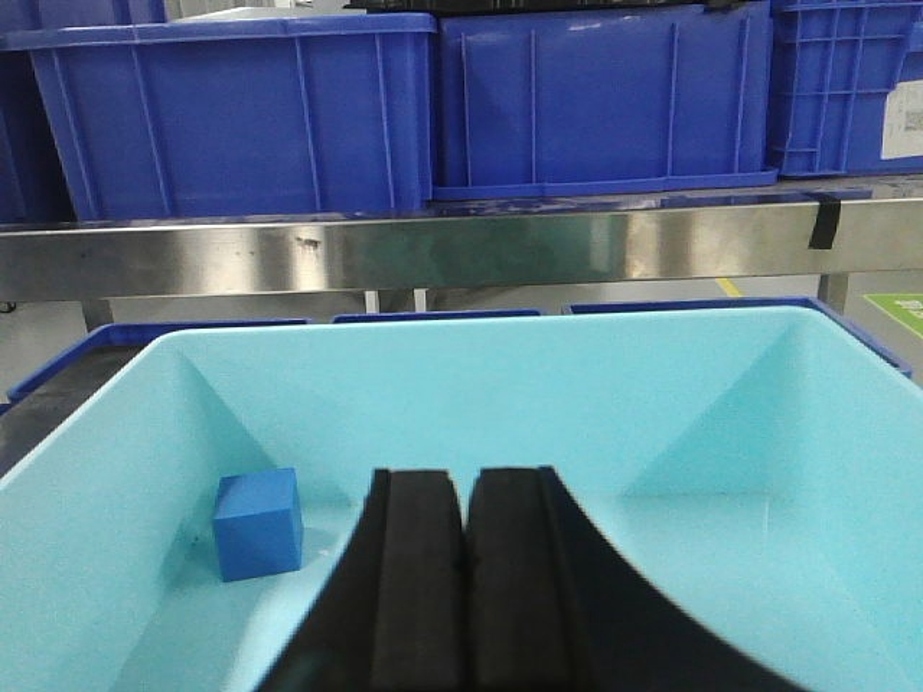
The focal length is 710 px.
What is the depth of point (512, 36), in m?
0.683
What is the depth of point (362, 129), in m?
0.609
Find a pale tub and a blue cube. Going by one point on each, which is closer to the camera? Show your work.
Pale tub: at (721, 375), depth ~ 35.0 cm
Blue cube: at (255, 525), depth ~ 31.7 cm
Comparison: 31.7 < 35.0
Answer: blue cube
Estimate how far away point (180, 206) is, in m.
0.632
